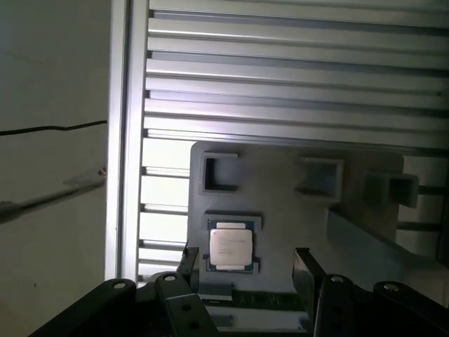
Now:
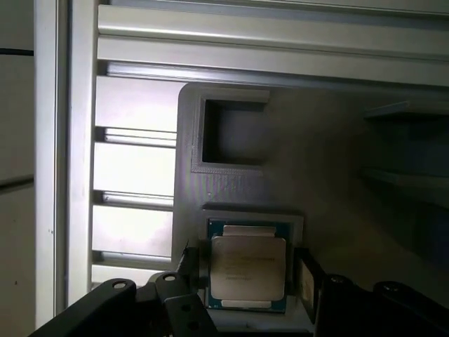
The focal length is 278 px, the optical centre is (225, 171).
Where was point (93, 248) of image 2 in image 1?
[140, 238]
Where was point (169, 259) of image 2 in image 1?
[184, 244]
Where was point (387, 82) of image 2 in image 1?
[310, 140]
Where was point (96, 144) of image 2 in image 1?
[142, 176]
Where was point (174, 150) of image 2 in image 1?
[188, 180]
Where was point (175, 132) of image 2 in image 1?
[189, 169]
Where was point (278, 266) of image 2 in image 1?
[248, 246]
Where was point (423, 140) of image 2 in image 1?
[326, 175]
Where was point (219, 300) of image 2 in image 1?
[215, 265]
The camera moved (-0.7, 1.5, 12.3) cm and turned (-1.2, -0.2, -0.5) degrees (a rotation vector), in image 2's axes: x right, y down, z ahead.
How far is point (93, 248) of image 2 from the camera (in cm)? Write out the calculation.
Match in image 1: (140, 238)
Lens distortion: small
Corrected for the turn = (140, 238) rotated by (1.2, 0.2, 0.5) degrees = (141, 231)
Disparity in x = 141 - 93 = 48 px
Pixels from centre = 141 - 225 = -84 px
Depth = (focal length * move right - pixels from centre * move ahead) / disparity = (278 * (-0.7) - (-84) * 12.3) / 48 = (-194.6 - (-1033.2)) / 48 = 838.6 / 48 = 17.5 cm
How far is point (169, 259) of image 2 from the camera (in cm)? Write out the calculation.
Match in image 1: (184, 244)
Lens distortion: small
Corrected for the turn = (184, 244) rotated by (1.2, 0.2, 0.5) degrees = (185, 237)
Disparity in y = 237 - 259 = -22 px
Pixels from centre = 237 - 171 = 66 px
Depth = (focal length * move down - pixels from centre * move ahead) / disparity = (278 * 1.5 - 66 * 12.3) / (-22) = (417 - 811.8) / (-22) = -394.8 / (-22) = 17.9 cm
